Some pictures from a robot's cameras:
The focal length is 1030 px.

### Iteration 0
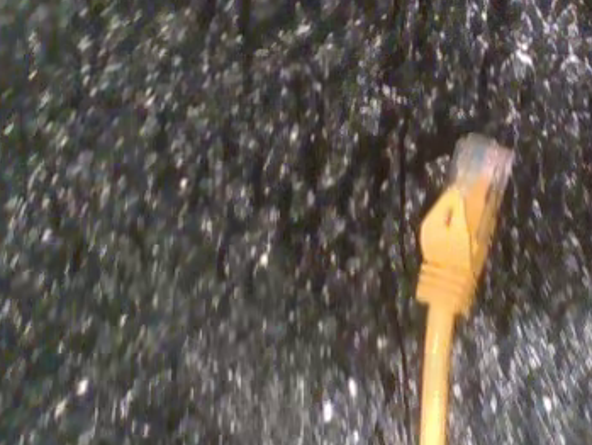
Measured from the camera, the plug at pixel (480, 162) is 22.0 cm away.
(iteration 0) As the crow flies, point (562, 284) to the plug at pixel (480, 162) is 3.5 cm.

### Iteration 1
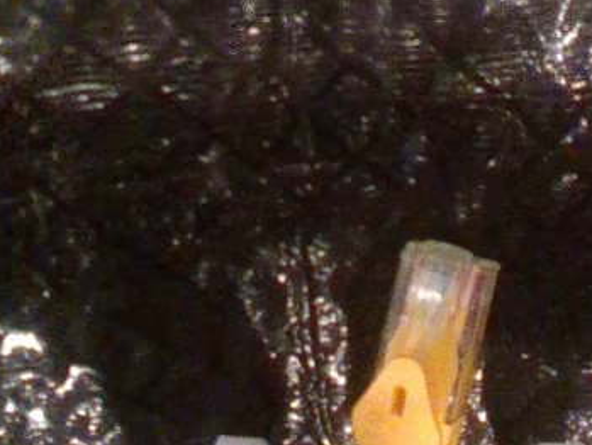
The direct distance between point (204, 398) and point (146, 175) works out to 3.2 cm.
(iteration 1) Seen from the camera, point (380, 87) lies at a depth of 12.0 cm.
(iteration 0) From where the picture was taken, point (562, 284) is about 22.9 cm away.
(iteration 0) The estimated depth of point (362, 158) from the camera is 22.7 cm.
